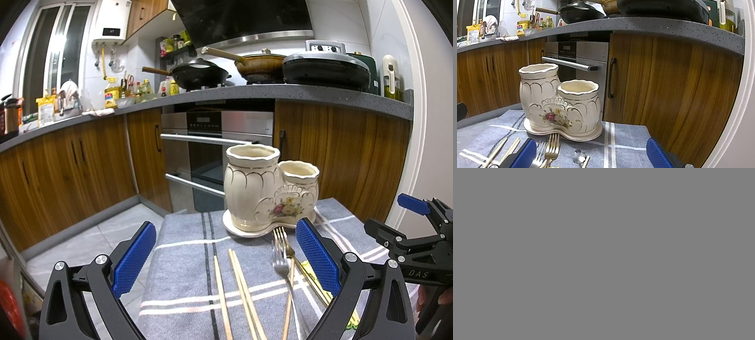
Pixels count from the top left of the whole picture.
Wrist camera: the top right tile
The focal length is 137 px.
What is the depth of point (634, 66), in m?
0.41
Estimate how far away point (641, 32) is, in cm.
34.3
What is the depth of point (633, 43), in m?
0.39
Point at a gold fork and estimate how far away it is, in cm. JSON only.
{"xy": [551, 151], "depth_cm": 25.6}
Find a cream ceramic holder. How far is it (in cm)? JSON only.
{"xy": [558, 107], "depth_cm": 25.3}
